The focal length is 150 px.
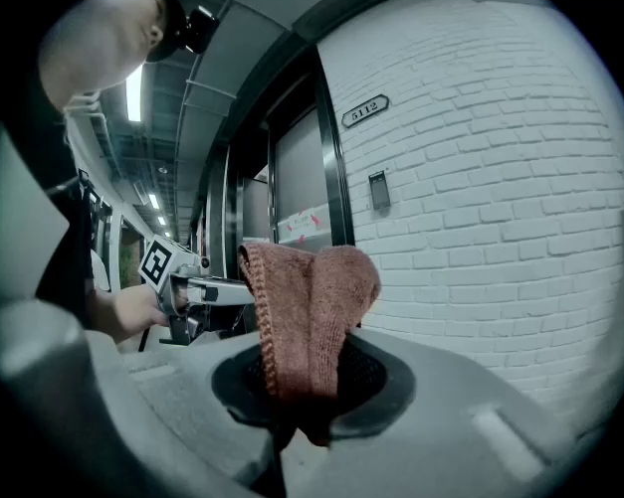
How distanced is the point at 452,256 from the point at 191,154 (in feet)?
11.961

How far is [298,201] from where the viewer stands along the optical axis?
4.022 feet

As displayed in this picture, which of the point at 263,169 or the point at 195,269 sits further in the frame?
the point at 263,169

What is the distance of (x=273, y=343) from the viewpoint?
0.213 ft

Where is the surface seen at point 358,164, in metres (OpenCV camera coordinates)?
(0.215, -0.391, 0.622)

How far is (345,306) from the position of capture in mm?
71

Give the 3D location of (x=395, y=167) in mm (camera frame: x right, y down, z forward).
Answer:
(334, -327, 510)

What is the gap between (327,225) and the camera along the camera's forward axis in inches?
39.51

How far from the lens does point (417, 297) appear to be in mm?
472

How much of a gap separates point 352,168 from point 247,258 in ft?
2.378

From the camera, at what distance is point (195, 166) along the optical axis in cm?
243.3

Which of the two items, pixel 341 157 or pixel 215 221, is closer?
pixel 341 157

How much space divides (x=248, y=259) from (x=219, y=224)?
8.535ft

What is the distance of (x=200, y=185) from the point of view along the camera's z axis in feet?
9.959

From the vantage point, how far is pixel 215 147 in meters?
2.055

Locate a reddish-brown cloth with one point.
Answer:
(310, 310)

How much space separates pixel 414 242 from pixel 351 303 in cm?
54.2

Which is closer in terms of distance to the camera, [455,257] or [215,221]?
[455,257]
